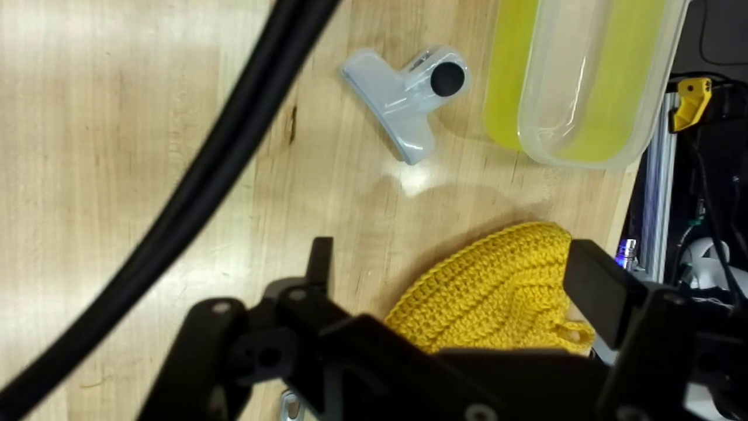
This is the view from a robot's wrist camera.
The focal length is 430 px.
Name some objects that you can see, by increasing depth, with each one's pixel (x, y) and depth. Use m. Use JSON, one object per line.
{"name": "white plastic bag clip", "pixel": [401, 101], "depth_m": 0.283}
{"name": "yellow crocheted potholder", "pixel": [504, 290], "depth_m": 0.338}
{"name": "yellow plastic container", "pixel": [580, 83], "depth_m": 0.359}

